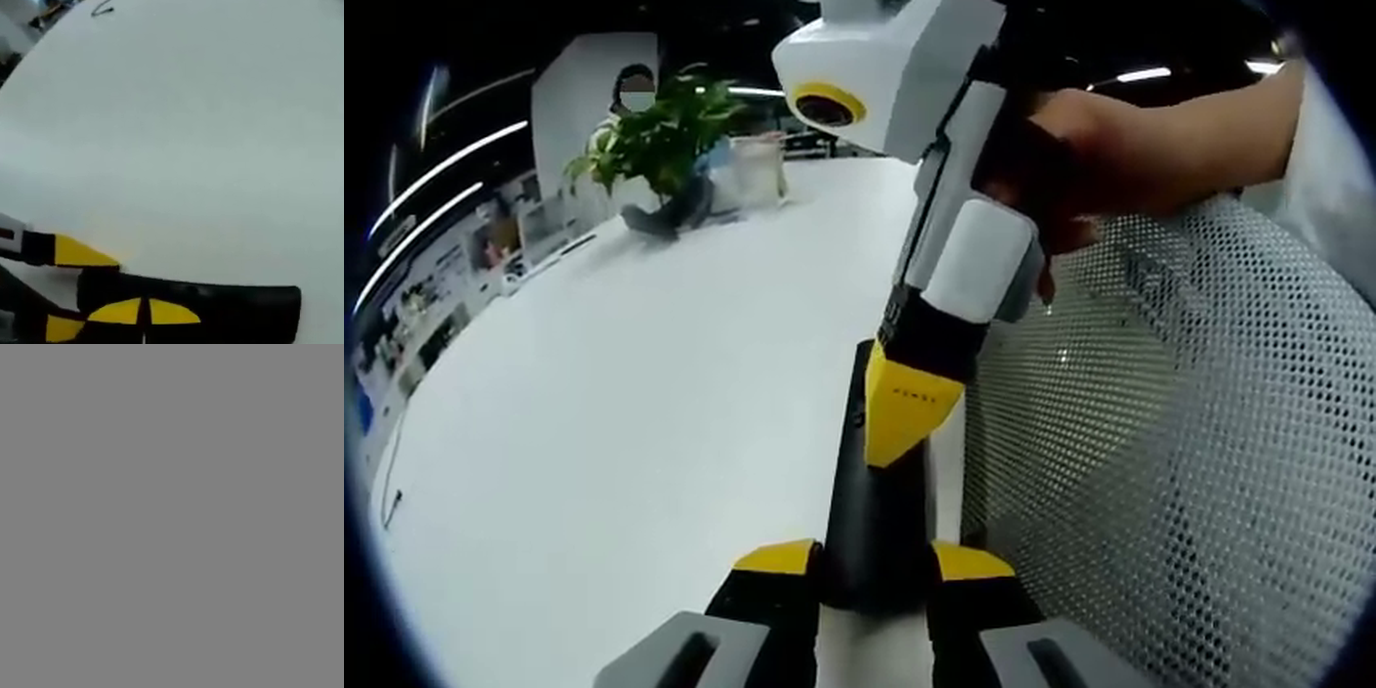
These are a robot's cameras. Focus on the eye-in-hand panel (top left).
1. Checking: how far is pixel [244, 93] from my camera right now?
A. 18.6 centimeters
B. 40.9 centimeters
A. 18.6 centimeters
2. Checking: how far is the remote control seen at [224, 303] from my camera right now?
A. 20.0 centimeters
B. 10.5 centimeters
B. 10.5 centimeters
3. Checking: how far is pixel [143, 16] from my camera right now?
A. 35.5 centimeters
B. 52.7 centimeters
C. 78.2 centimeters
A. 35.5 centimeters
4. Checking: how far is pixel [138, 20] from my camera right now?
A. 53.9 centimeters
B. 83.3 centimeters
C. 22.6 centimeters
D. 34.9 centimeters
D. 34.9 centimeters
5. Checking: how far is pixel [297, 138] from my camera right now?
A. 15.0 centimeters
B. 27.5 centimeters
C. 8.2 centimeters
A. 15.0 centimeters
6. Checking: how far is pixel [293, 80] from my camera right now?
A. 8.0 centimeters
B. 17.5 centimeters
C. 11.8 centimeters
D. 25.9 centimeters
B. 17.5 centimeters
